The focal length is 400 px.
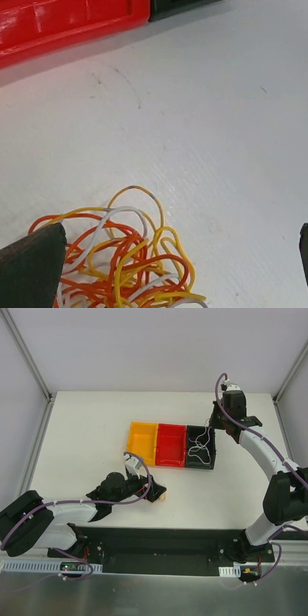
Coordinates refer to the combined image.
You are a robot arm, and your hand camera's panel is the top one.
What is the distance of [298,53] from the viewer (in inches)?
14.44

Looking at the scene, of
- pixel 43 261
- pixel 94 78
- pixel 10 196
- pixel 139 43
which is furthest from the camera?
pixel 139 43

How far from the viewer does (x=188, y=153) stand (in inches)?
10.64

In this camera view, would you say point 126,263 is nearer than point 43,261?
No

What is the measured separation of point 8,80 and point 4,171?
0.178 ft

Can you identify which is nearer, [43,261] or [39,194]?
[43,261]

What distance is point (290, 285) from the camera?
266mm

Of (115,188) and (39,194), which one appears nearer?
(39,194)

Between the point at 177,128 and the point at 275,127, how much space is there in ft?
0.306

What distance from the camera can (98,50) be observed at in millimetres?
270

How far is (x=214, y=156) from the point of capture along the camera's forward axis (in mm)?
279

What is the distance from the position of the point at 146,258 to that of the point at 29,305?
112 mm

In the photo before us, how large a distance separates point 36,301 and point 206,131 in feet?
0.622

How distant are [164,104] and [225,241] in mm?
101

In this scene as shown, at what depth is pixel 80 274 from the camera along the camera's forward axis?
0.209 meters

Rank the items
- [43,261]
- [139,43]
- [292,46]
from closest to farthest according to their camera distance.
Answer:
[43,261] < [139,43] < [292,46]

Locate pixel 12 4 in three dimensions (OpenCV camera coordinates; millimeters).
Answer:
(-67, -71, 201)

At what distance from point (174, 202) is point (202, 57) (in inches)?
4.81

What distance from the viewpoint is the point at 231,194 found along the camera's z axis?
27.3cm

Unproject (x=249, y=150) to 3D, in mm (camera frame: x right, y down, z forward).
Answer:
(72, -3, 296)

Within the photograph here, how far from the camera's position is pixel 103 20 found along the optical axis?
0.779 feet

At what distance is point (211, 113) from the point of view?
293 millimetres

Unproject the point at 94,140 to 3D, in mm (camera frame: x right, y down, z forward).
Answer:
(-35, -7, 244)
